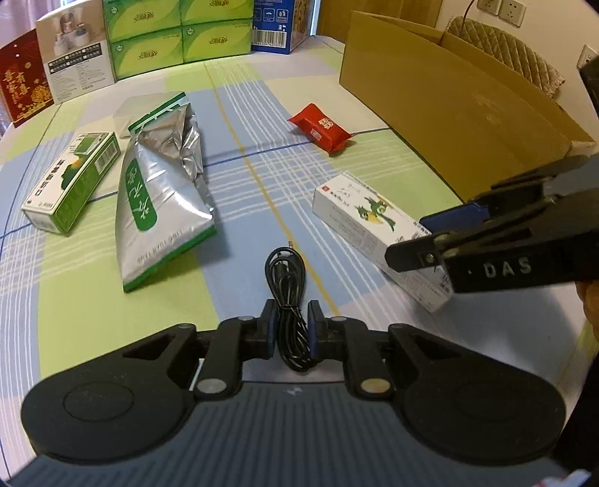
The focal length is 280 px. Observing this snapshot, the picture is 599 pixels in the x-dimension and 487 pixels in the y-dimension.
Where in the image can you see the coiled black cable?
(288, 300)

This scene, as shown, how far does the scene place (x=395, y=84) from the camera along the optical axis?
0.287 m

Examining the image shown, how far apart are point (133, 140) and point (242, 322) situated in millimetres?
187

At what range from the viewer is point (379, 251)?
190 millimetres

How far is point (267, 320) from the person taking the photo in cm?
11.6

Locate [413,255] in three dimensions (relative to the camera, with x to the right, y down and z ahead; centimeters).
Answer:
(6.8, 0.9, 15.0)

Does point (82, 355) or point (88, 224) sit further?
point (88, 224)

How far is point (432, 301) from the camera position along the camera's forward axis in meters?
0.172

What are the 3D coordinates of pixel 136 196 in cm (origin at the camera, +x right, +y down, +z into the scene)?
(-11.5, -3.1, 17.8)

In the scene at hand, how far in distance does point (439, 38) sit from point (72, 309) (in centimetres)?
62.4

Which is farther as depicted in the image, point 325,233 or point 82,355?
point 325,233

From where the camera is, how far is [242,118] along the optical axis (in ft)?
1.005

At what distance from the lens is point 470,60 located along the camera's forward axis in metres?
0.334

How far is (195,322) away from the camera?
0.164 meters

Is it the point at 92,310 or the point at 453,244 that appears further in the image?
the point at 92,310

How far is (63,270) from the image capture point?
170 mm

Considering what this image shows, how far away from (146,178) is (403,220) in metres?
0.190

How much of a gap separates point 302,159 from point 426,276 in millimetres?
165
